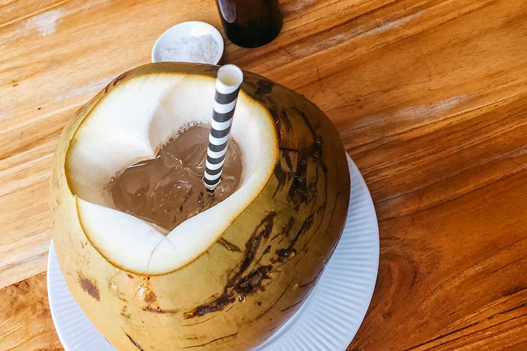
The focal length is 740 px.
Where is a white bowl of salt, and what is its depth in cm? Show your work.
Location: (189, 44)
Endpoints: (153, 47), (222, 41)
Size in pixels = √((222 − 153)² + (47 − 41)²) = 69 px
Actual size ≈ 5.2 cm
Depth = focal length × actual size / size in pixels = 740 × 5.2 / 69 = 55.8 cm
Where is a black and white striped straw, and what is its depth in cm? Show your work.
Location: (222, 121)
Endpoints: (209, 189), (231, 64)
Size in pixels = √((231 − 209)² + (189 − 64)²) = 127 px
Actual size ≈ 5.8 cm
Depth = focal length × actual size / size in pixels = 740 × 5.8 / 127 = 33.8 cm
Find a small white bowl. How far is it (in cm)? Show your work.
Location: (184, 34)
Endpoints: (154, 44), (222, 37)
Size in pixels = √((222 − 154)² + (44 − 37)²) = 68 px
Actual size ≈ 5.2 cm
Depth = focal length × actual size / size in pixels = 740 × 5.2 / 68 = 56.6 cm
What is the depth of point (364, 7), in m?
0.561
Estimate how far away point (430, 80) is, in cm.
52.3
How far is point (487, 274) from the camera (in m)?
0.454
